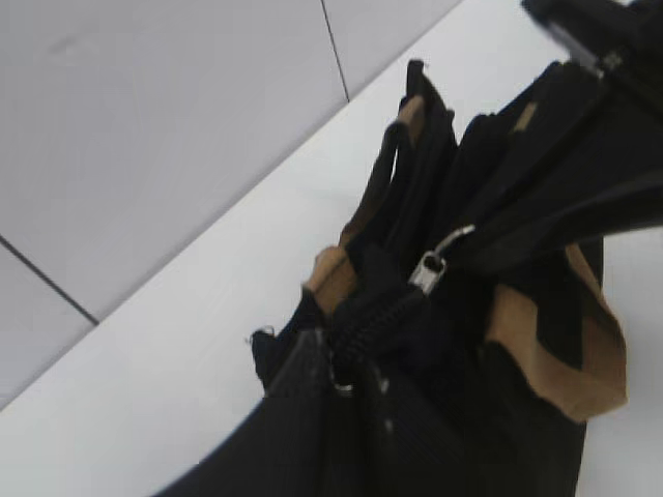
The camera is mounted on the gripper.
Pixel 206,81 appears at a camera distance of 525 mm.
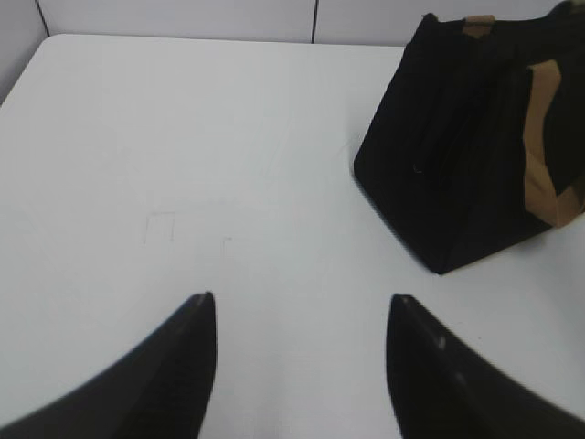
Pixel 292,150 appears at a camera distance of 530 mm.
